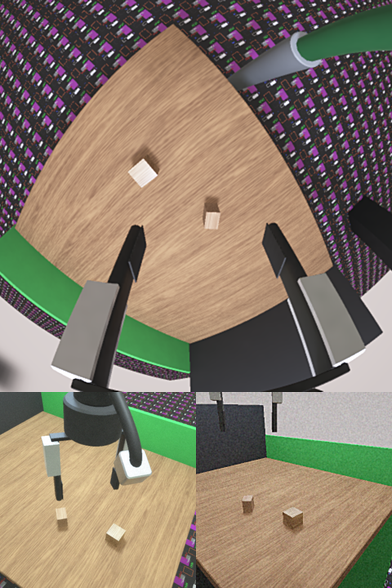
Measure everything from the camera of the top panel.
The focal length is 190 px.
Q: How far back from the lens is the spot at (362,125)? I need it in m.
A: About 1.205 m from the camera.
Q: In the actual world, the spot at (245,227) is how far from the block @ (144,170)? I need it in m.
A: Around 0.290 m, point to point.
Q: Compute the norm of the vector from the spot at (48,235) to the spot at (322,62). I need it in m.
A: Straight line: 1.893 m.
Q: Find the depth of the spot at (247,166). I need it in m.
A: 0.417 m from the camera.
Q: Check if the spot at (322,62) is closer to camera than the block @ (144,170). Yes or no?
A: No.
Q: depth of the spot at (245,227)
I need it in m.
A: I'd say 0.485 m.
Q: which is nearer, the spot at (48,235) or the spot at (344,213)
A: The closer one is the spot at (48,235).
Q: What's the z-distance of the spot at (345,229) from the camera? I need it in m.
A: I'd say 1.662 m.
